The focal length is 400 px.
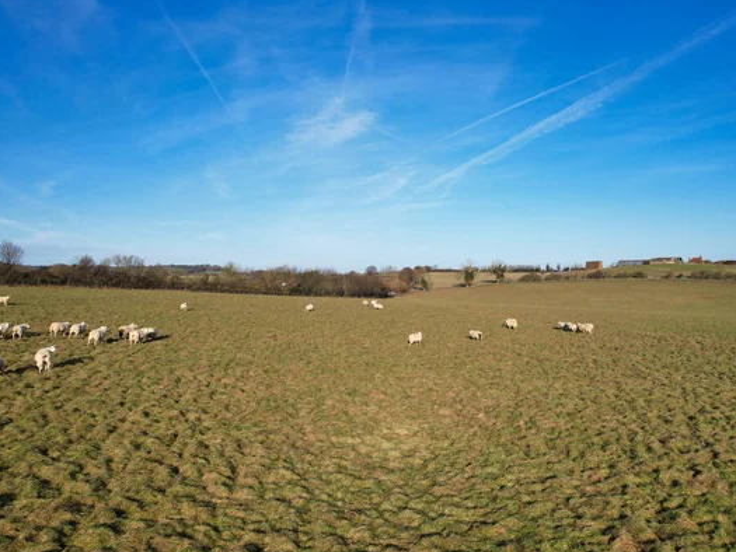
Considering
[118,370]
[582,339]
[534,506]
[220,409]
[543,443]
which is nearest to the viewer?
[534,506]

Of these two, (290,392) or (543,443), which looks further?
(290,392)

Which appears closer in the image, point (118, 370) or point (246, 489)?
point (246, 489)

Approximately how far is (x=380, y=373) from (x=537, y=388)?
21.6ft

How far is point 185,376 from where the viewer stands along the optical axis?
1588 centimetres

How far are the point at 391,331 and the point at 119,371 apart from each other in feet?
60.0

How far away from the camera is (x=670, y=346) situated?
78.9ft

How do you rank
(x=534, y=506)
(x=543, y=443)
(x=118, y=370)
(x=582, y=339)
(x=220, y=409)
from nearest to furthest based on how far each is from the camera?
(x=534, y=506)
(x=543, y=443)
(x=220, y=409)
(x=118, y=370)
(x=582, y=339)

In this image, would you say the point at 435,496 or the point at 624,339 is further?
the point at 624,339

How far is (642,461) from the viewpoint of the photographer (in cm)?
956

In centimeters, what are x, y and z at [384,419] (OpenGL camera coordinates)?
(55, -471, -1308)

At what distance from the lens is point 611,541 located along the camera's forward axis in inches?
264

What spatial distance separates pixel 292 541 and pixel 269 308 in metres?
36.2

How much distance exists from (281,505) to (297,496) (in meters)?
0.47

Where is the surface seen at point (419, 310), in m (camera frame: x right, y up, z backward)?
(6.29, -4.22, -48.39)

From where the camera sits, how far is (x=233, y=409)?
13081mm

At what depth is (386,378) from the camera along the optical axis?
17391 millimetres

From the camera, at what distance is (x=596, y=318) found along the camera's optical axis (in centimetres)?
3912

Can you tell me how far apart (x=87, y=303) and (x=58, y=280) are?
36.7 meters

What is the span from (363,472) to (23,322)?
24268 mm

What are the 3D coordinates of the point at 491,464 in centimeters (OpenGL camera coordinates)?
(306, -469, -990)

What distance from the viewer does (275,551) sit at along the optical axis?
6654 mm

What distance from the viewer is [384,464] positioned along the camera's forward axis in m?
10.2
